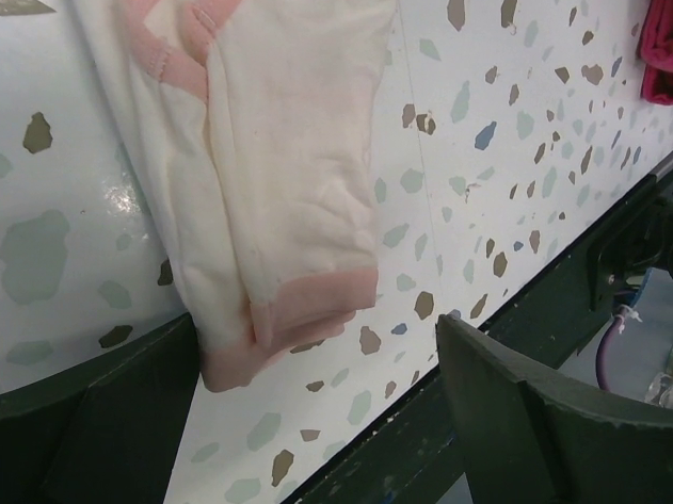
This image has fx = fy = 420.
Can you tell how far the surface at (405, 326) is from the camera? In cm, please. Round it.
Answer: Roughly 23 cm
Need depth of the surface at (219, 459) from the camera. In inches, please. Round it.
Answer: Roughly 7 in
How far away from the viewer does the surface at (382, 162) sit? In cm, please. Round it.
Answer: Roughly 18 cm
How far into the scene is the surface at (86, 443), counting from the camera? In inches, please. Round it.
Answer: Roughly 3 in
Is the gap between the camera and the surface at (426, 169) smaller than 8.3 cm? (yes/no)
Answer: No
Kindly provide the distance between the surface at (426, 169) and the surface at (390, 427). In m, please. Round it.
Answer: Roughly 0.15 m
